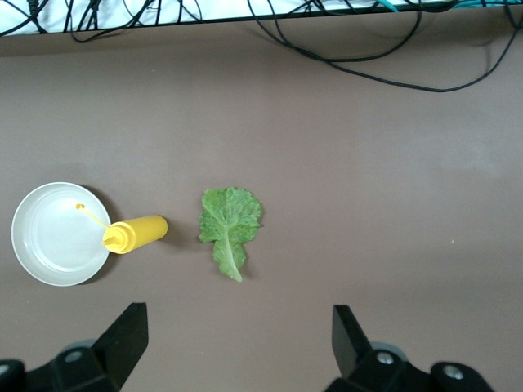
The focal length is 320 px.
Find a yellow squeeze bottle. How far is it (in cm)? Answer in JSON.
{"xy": [136, 233], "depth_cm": 47.6}
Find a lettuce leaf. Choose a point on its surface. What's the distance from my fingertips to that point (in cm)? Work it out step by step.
Where the fingertips would meet: pixel (242, 312), depth ≈ 16.4 cm
Lettuce leaf: pixel (230, 227), depth ≈ 57.4 cm
Ahead = object depth - fingertip depth = 57.4 - 16.4 = 41.0 cm
Right of the fingertips ≈ -4.9 cm
Down from the fingertips ≈ -0.5 cm
Straight-line distance = √(ahead² + right² + down²) = √(41.0² + (-4.9)² + (-0.5)²) = 41.3 cm
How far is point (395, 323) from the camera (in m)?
0.577
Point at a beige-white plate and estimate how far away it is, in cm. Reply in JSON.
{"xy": [49, 237], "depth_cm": 61.2}
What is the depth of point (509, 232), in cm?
56.0
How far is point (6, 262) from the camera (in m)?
0.628
